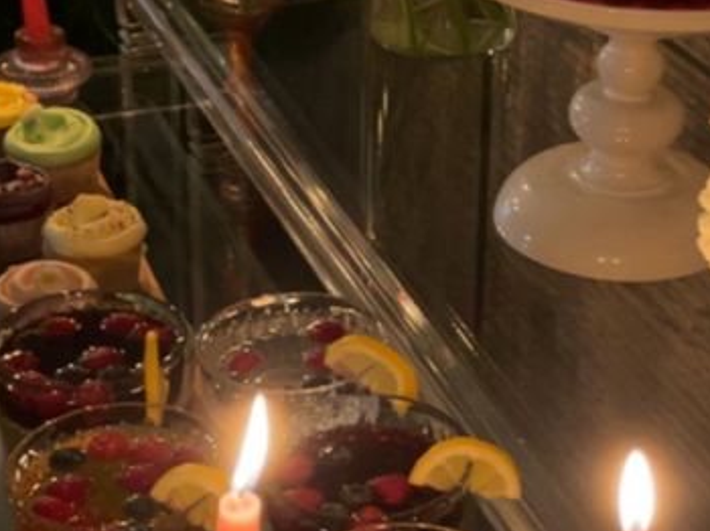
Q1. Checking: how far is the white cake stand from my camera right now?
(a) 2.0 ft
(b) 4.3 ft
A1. (b)

